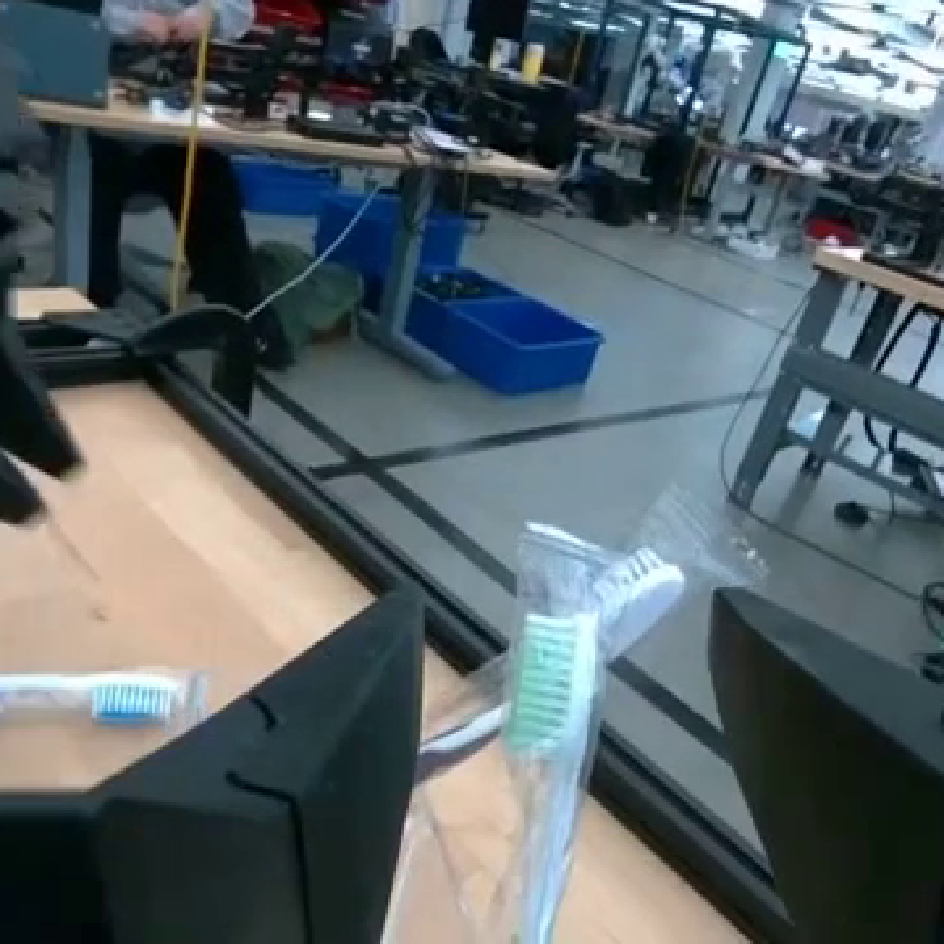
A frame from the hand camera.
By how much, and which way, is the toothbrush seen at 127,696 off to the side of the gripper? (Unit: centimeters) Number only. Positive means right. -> -14.9
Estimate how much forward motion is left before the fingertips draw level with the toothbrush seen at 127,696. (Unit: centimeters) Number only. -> 17.9
